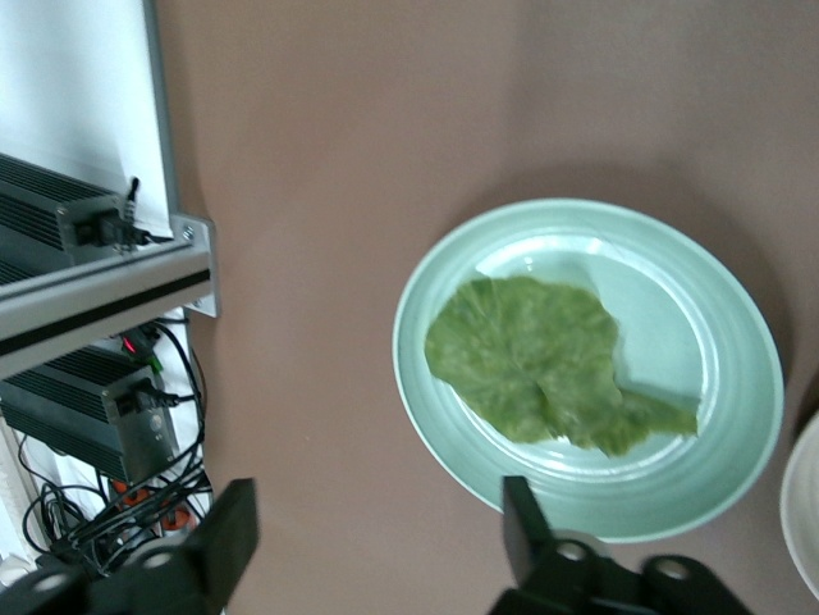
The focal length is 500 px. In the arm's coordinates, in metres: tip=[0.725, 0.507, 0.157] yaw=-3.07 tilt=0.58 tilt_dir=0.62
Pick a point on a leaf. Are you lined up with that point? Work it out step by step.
Leaf: at (521, 346)
Spot straight below the gripper: (511, 330)
Error right in the picture ~ 0.006 m
Error up in the picture ~ -0.007 m
Picture right, in the arm's axes = (cos(yaw), sin(yaw)) = (cos(-3.07), sin(-3.07)) = (-0.997, -0.072)
Picture up, in the arm's axes = (-sin(yaw), cos(yaw)) = (0.072, -0.997)
Move = error right * picture right + error up * picture up = 0.006 * (-0.997, -0.072) + (-0.007) * (0.072, -0.997) = (-0.006, 0.007) m
Goal = tip + move = (0.725, 0.507) + (-0.006, 0.007) = (0.719, 0.514) m
Length of the move = sqrt((-0.006)**2 + 0.007**2) = 0.009 m
Lined up (within 0.02 m)? 0.009 < 0.02, so yes
